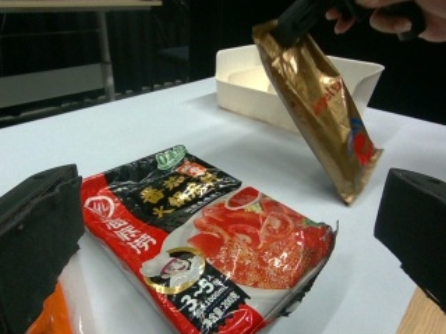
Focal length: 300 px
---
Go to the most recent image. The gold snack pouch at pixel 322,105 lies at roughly 29.3 centimeters from the camera.
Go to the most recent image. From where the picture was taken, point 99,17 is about 157.5 centimeters away.
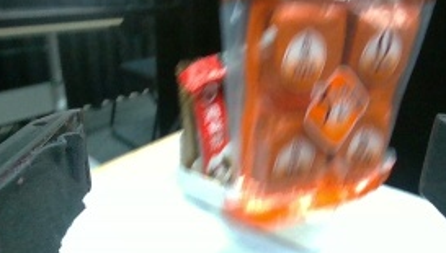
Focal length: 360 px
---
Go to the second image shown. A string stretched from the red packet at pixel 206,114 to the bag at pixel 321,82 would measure 19.0 centimeters.
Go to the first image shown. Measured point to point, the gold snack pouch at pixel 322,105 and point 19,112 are 218.8 centimeters apart.
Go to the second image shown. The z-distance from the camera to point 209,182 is 46.5 centimeters.
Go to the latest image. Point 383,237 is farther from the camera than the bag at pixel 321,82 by 17.0 centimeters.
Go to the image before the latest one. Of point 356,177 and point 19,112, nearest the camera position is point 356,177.
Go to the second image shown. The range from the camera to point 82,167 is 8.5 centimeters.
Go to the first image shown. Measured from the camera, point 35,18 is 162.9 centimeters away.
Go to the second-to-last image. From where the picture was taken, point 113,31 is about 217.4 centimeters away.
